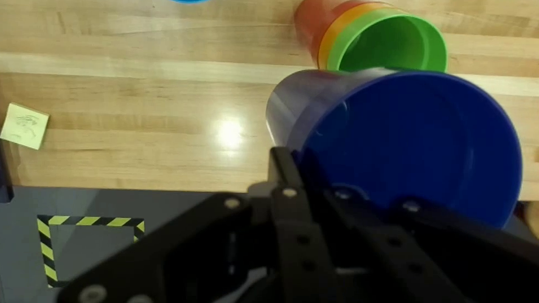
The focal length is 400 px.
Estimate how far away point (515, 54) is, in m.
0.535
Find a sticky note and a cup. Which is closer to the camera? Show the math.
Sticky note: at (25, 125), depth: about 53.4 cm
Cup: at (403, 134), depth: about 21.4 cm
Depths: 21.4 < 53.4
Closer: cup
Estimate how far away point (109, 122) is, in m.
0.551
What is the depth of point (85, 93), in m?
0.530
